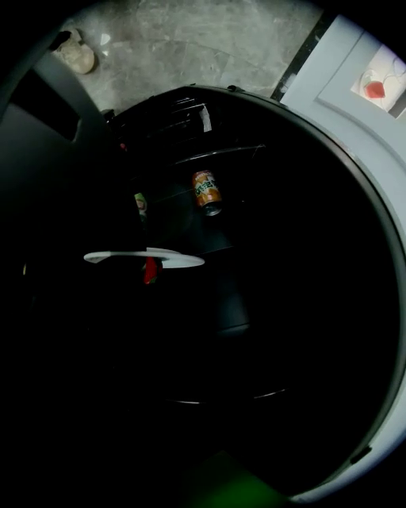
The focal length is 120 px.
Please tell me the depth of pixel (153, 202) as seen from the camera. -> 34.8 cm
